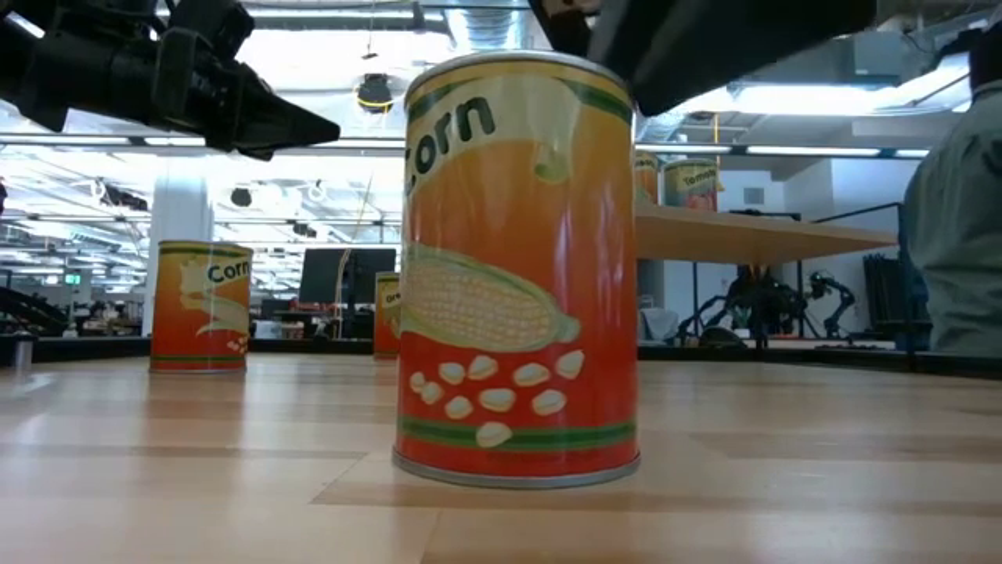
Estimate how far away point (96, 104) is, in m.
0.375
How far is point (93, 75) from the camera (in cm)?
36.3
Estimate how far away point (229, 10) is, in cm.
37.5
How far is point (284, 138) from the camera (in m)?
0.398
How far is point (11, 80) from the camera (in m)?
0.378
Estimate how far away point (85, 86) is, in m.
0.366
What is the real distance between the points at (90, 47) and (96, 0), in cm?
3.5
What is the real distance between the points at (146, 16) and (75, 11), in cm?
4.3
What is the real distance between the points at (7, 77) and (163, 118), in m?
0.170
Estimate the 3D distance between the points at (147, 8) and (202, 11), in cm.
6.2
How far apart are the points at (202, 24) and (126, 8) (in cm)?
6.2
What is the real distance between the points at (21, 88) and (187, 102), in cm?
15.8
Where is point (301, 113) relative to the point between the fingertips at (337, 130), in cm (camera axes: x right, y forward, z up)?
-2.3, -1.6, 0.9
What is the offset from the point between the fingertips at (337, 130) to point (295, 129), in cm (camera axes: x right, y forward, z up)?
-2.8, -1.6, -0.4
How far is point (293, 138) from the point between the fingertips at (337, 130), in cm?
3.5
